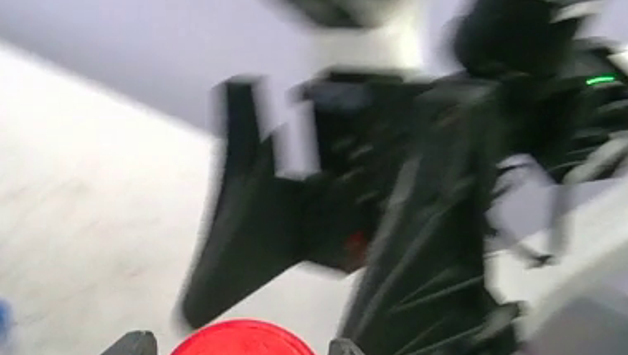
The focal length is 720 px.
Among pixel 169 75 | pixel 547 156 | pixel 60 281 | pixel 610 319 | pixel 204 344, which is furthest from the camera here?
pixel 169 75

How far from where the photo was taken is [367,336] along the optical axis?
263 mm

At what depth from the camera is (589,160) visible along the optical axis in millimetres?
389

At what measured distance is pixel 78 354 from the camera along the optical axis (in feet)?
1.89

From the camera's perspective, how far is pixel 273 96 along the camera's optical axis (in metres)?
0.89

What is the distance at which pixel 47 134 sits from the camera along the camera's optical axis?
0.78m

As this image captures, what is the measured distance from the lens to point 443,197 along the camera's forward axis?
0.898 ft

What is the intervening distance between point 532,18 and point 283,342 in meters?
0.25

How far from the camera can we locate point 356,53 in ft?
1.03

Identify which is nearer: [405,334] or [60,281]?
[405,334]

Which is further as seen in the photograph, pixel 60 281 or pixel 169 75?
pixel 169 75

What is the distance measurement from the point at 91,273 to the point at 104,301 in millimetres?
36

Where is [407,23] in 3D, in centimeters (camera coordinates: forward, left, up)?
(30.9, -3.8, 6.2)

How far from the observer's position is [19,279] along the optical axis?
2.030 ft

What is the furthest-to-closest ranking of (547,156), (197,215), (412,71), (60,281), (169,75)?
1. (169,75)
2. (197,215)
3. (60,281)
4. (547,156)
5. (412,71)

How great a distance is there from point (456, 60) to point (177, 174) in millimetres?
496

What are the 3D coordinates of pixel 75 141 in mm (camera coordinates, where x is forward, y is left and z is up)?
(789, 266, 40)

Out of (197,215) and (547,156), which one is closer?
(547,156)

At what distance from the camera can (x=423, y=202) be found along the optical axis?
276mm

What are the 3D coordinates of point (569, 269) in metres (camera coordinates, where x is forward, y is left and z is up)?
(0.551, -0.193, -0.071)

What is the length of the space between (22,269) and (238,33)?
38.7cm

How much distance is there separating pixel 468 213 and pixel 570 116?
4.65 inches

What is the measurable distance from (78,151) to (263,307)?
0.905 feet
